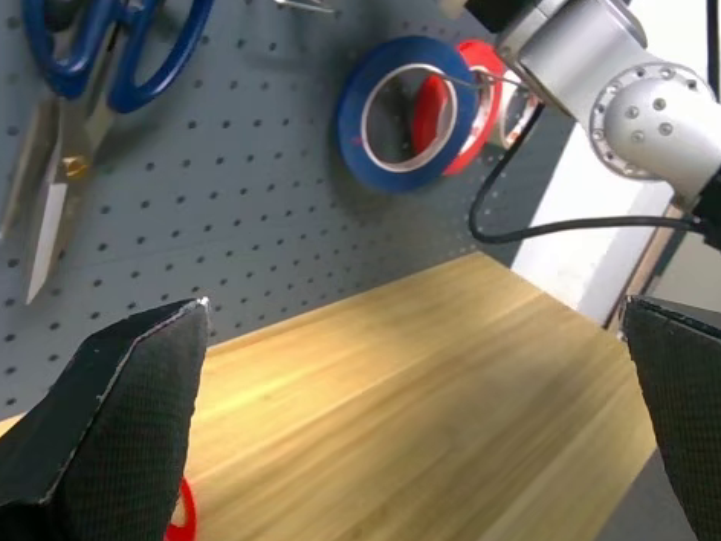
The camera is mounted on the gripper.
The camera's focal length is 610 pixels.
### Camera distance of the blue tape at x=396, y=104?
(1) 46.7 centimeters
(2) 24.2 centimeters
1

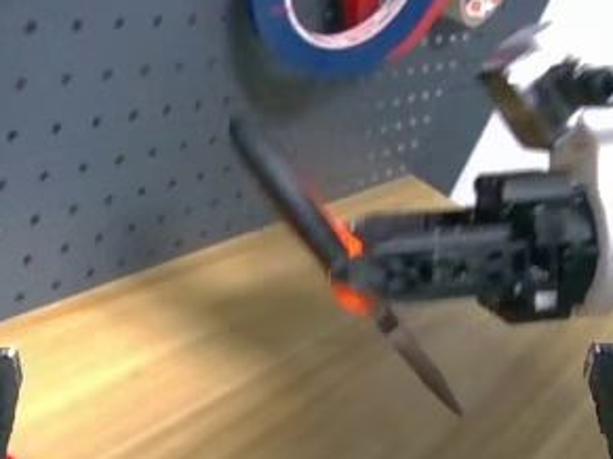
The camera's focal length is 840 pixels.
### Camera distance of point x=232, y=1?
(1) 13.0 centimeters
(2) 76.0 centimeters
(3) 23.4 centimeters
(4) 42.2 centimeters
4

